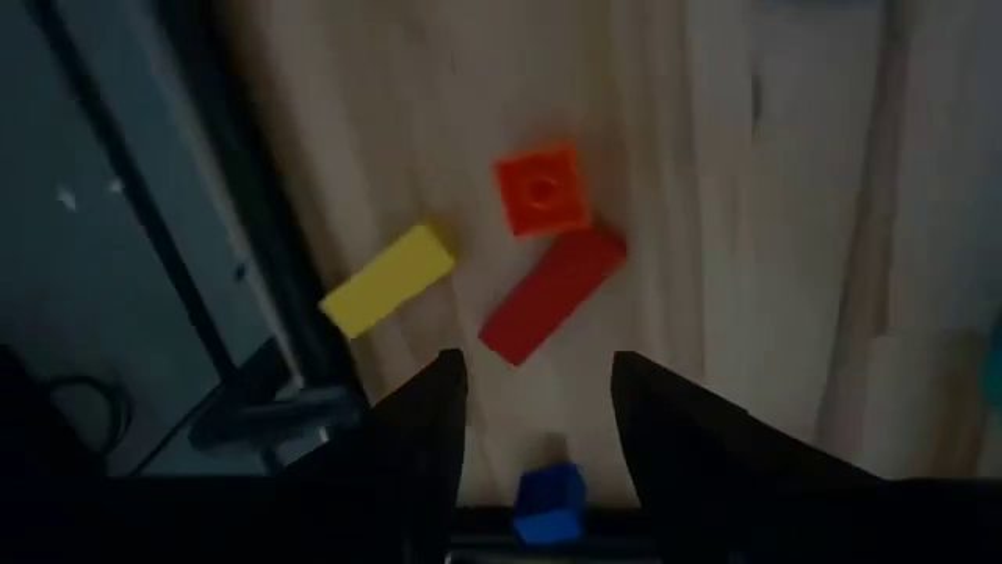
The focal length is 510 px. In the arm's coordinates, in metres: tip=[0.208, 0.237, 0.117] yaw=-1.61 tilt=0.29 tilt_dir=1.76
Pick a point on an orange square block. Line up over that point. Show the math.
Orange square block: pixel (542, 187)
Spot straight below the gripper: (602, 234)
Gap right in the image ≈ -0.022 m
Gap up in the image ≈ 0.019 m
Image right, in the arm's axes = (cos(yaw), sin(yaw)) = (cos(-1.61), sin(-1.61)) = (-0.039, -0.999)
Image up, in the arm's axes = (-sin(yaw), cos(yaw)) = (0.999, -0.039)
Move = gap right × image right + gap up × image up = -0.022 × (-0.039, -0.999) + 0.019 × (0.999, -0.039) = (0.020, 0.021) m
Target = tip + move = (0.208, 0.237) + (0.020, 0.021) = (0.228, 0.258) m
Length of the move = √(0.020² + 0.021²) = 0.029 m
Lined up before moving (within 0.02 m)? 0.029 ≥ 0.02, so no
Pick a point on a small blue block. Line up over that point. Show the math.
Small blue block: pixel (547, 500)
Spot straight below the gripper: (602, 234)
Gap right in the image ≈ -0.018 m
Gap up in the image ≈ -0.145 m
Image right, in the arm's axes = (cos(yaw), sin(yaw)) = (cos(-1.61), sin(-1.61)) = (-0.039, -0.999)
Image up, in the arm's axes = (-sin(yaw), cos(yaw)) = (0.999, -0.039)
Move = gap right × image right + gap up × image up = -0.018 × (-0.039, -0.999) + (-0.145) × (0.999, -0.039) = (-0.144, 0.024) m
Target = tip + move = (0.208, 0.237) + (-0.144, 0.024) = (0.064, 0.261) m
Length of the move = √((-0.144)² + 0.024²) = 0.146 m
Lined up before moving (within 0.02 m)? 0.146 ≥ 0.02, so no
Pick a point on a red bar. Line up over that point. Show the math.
Red bar: pixel (551, 293)
Spot straight below the gripper: (602, 234)
Gap right in the image ≈ -0.019 m
Gap up in the image ≈ -0.028 m
Image right, in the arm's axes = (cos(yaw), sin(yaw)) = (cos(-1.61), sin(-1.61)) = (-0.039, -0.999)
Image up, in the arm's axes = (-sin(yaw), cos(yaw)) = (0.999, -0.039)
Move = gap right × image right + gap up × image up = -0.019 × (-0.039, -0.999) + (-0.028) × (0.999, -0.039) = (-0.027, 0.020) m
Target = tip + move = (0.208, 0.237) + (-0.027, 0.020) = (0.181, 0.257) m
Length of the move = √((-0.027)² + 0.020²) = 0.034 m
Lined up before moving (within 0.02 m)? 0.034 ≥ 0.02, so no
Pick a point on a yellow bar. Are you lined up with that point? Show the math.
Yellow bar: pixel (389, 281)
Spot straight below the gripper: (602, 234)
Gap right in the image ≈ -0.093 m
Gap up in the image ≈ -0.028 m
Image right, in the arm's axes = (cos(yaw), sin(yaw)) = (cos(-1.61), sin(-1.61)) = (-0.039, -0.999)
Image up, in the arm's axes = (-sin(yaw), cos(yaw)) = (0.999, -0.039)
Move = gap right × image right + gap up × image up = -0.093 × (-0.039, -0.999) + (-0.028) × (0.999, -0.039) = (-0.024, 0.094) m
Target = tip + move = (0.208, 0.237) + (-0.024, 0.094) = (0.184, 0.331) m
Length of the move = √((-0.024)² + 0.094²) = 0.097 m
Lined up (within 0.02 m)? 0.097 ≥ 0.02, so no
